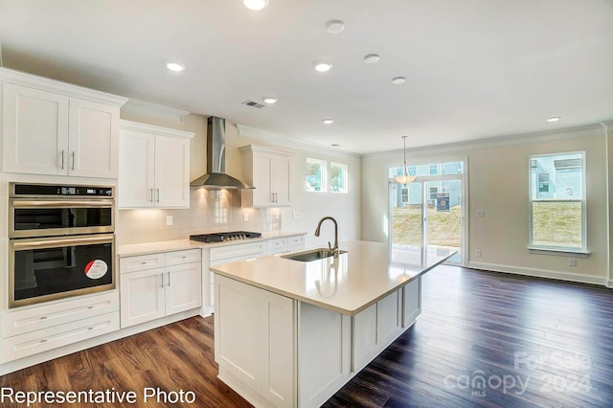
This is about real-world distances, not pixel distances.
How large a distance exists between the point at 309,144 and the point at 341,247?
10.8 ft

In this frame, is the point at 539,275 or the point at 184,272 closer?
the point at 184,272

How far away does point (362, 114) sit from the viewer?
4078 millimetres

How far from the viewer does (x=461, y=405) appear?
1.96 meters

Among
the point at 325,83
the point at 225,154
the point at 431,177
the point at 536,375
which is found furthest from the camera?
the point at 431,177

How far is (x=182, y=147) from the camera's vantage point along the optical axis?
3697 mm

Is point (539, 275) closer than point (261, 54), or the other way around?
point (261, 54)

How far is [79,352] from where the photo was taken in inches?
104

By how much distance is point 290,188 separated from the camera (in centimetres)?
521

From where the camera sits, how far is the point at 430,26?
2055mm

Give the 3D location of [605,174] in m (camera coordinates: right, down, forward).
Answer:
(4.81, -0.47, 4.65)

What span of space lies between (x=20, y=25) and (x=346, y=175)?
19.5 ft

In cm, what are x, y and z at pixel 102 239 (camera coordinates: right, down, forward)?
(-193, 34, 274)

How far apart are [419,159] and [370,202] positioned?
159 cm

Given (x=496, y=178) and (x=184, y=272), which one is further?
(x=496, y=178)

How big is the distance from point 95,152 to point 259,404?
8.52ft

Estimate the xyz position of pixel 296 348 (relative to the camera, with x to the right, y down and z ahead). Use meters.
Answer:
(-0.06, 0.84, 1.69)

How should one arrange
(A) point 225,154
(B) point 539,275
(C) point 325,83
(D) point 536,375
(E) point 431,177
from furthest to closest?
(E) point 431,177 > (B) point 539,275 > (A) point 225,154 > (C) point 325,83 > (D) point 536,375

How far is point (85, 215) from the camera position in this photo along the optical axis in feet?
8.72

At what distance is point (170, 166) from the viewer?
11.8ft

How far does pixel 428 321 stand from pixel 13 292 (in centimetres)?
391

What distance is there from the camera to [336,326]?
1998 mm

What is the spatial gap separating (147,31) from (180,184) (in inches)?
76.1
